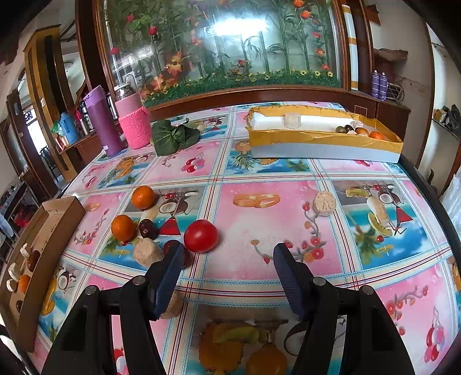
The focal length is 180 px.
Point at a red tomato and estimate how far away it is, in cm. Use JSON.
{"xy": [201, 235], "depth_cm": 15.0}
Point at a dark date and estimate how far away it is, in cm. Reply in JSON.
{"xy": [147, 228], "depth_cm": 17.7}
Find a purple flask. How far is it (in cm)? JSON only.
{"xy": [104, 121], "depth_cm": 37.8}
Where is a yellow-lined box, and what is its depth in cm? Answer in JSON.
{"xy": [323, 144], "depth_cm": 22.5}
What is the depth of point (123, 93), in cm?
32.5
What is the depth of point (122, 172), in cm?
33.1
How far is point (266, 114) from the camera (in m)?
0.376
